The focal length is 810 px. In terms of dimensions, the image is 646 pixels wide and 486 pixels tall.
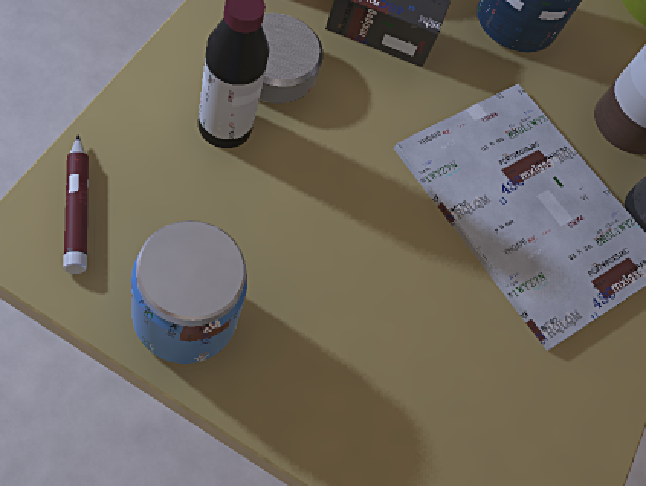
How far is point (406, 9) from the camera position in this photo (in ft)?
2.534

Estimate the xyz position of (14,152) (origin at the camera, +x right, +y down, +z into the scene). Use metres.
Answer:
(-0.647, -0.190, 1.659)

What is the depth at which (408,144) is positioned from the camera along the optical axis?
0.755 m

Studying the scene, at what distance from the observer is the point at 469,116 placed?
0.784m

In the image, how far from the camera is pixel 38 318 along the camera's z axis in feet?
2.087

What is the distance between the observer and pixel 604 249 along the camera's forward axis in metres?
0.747

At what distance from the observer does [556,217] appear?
75.2cm

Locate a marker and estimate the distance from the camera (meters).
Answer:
(77, 210), 0.649 meters

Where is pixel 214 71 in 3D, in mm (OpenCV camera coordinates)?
(-86, -136, 636)

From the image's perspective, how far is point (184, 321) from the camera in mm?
552

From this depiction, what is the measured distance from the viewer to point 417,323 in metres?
0.687

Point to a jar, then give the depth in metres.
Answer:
(188, 291), 0.557 metres
